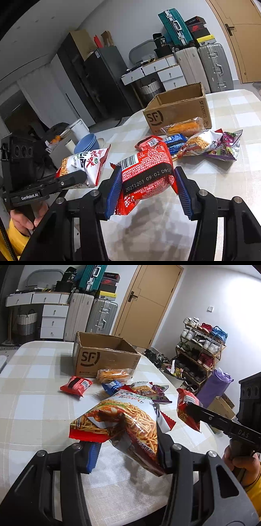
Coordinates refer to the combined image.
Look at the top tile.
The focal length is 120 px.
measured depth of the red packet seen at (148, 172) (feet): 0.4
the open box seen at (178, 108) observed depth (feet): 1.1
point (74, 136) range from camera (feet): 3.9
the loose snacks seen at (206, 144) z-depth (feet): 0.7
